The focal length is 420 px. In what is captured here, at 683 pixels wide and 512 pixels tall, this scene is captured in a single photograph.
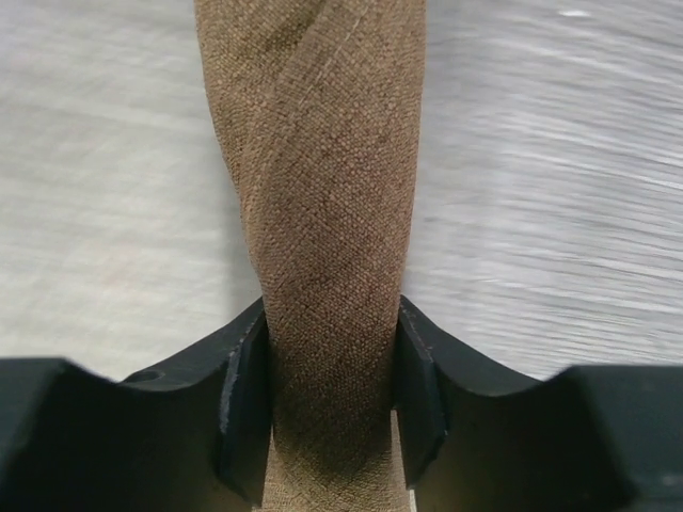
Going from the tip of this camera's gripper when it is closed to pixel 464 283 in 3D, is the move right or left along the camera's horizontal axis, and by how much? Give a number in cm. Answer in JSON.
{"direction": "right", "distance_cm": 4.7}

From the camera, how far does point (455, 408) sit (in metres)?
0.067

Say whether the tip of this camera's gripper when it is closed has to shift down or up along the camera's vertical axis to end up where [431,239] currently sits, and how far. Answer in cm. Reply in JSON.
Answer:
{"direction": "up", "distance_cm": 2.4}

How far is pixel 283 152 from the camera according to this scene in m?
0.097

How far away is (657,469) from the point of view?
0.097ft

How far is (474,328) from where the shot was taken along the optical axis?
0.514 ft

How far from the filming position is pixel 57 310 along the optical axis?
5.93 inches

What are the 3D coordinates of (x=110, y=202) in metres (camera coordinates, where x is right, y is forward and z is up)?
(-0.077, 0.137, 0.018)

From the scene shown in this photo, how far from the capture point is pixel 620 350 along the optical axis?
0.162m

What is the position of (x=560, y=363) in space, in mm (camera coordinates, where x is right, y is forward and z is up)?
(85, 163, -42)

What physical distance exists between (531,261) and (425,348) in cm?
7.5

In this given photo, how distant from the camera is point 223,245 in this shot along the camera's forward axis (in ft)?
0.471

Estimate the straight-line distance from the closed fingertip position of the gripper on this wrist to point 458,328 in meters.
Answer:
0.047

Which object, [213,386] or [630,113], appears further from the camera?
[630,113]

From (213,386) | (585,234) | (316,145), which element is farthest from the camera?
(585,234)

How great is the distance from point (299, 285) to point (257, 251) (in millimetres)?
14

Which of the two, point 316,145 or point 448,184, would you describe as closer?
point 316,145

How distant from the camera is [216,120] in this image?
11.4cm

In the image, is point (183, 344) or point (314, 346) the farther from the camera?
point (183, 344)

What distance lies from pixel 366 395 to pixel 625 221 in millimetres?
109

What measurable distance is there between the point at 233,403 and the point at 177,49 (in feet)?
0.335

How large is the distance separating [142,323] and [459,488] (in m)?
0.126

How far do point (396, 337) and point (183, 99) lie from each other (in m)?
0.096

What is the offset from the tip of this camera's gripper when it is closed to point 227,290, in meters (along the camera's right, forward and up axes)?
(-0.038, 0.000, 0.005)

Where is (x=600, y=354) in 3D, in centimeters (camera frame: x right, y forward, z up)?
(10.1, 16.2, -3.9)

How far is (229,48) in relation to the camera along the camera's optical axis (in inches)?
4.08

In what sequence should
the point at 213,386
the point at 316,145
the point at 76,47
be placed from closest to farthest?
the point at 213,386 < the point at 316,145 < the point at 76,47
